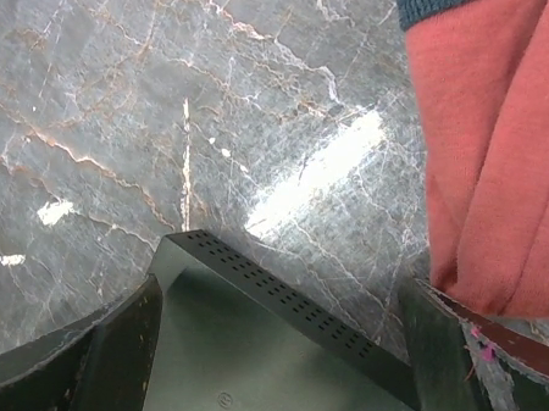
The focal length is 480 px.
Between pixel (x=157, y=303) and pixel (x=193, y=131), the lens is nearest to pixel (x=157, y=303).
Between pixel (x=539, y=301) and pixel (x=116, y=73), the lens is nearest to pixel (x=539, y=301).
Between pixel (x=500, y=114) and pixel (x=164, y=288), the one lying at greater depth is pixel (x=164, y=288).
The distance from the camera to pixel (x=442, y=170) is 12.4 centimeters.
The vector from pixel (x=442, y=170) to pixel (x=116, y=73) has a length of 13.7 centimeters.
